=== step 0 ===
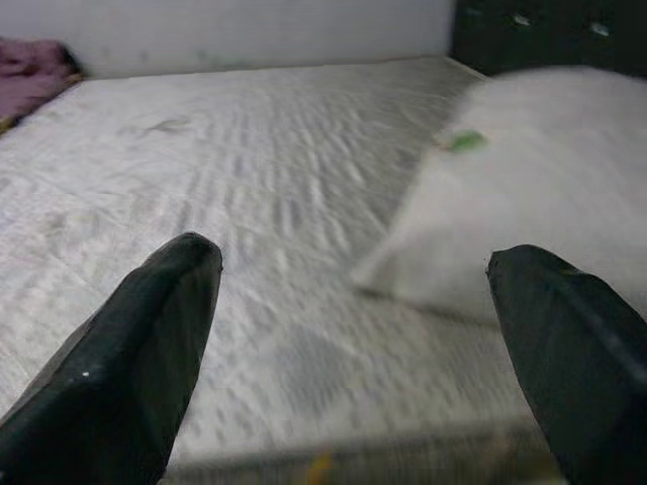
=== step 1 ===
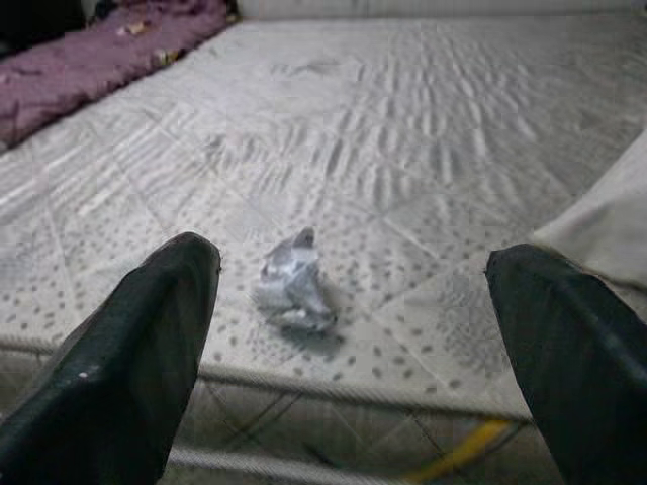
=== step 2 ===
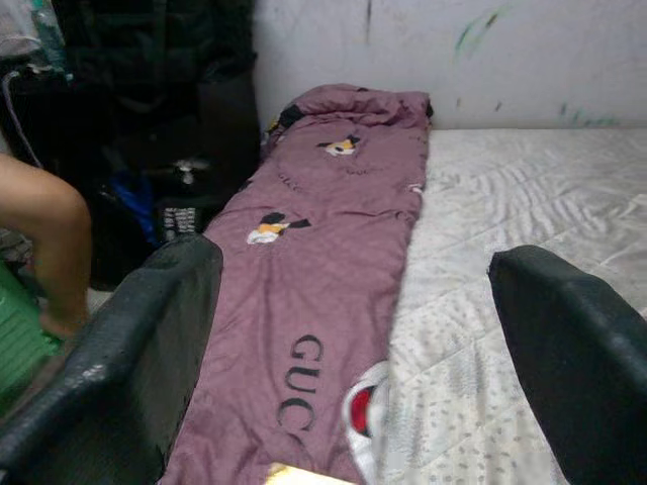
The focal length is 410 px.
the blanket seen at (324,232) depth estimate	77.3 centimeters
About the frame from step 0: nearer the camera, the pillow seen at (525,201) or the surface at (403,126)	the pillow seen at (525,201)
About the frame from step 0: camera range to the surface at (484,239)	35.8 centimeters
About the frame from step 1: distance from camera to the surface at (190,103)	77.4 centimeters
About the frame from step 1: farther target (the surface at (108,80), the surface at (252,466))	the surface at (108,80)
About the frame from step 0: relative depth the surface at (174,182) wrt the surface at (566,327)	61.8 centimeters
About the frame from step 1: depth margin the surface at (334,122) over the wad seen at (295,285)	35.8 centimeters
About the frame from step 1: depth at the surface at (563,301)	7.1 centimeters
